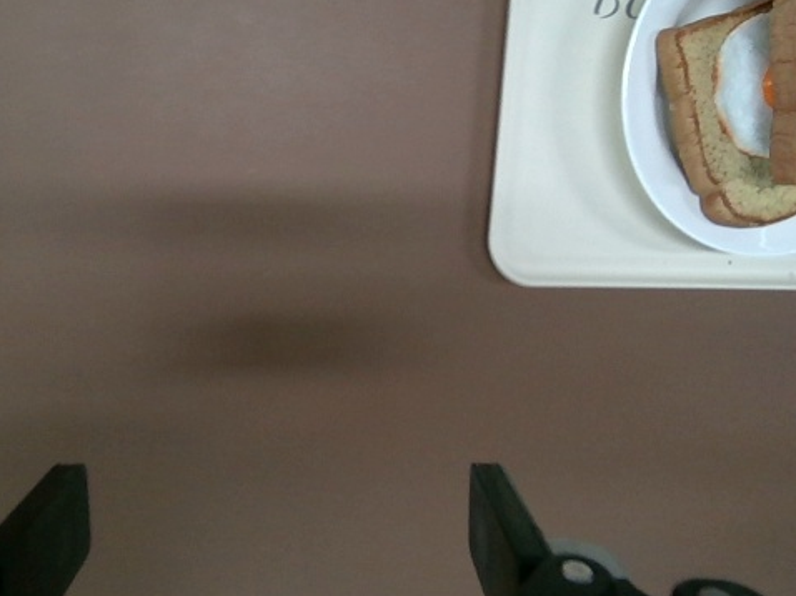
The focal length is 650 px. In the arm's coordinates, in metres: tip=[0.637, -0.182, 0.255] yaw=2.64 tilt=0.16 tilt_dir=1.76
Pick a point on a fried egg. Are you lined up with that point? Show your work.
Fried egg: pixel (746, 82)
Where the gripper would land: (263, 244)
Gap right in the image ~ 0.301 m
Gap up in the image ~ 0.098 m
Image right, in the arm's axes = (cos(yaw), sin(yaw)) = (cos(2.64), sin(2.64)) = (-0.877, 0.481)
Image up, in the arm's axes = (-sin(yaw), cos(yaw)) = (-0.481, -0.877)
Move = gap right * image right + gap up * image up = 0.301 * (-0.877, 0.481) + 0.098 * (-0.481, -0.877) = (-0.311, 0.059) m
Target = tip + move = (0.637, -0.182) + (-0.311, 0.059) = (0.326, -0.123) m
Distance to move = sqrt((-0.311)**2 + 0.059**2) = 0.317 m
Lined up (within 0.02 m)? 0.317 >= 0.02, so no
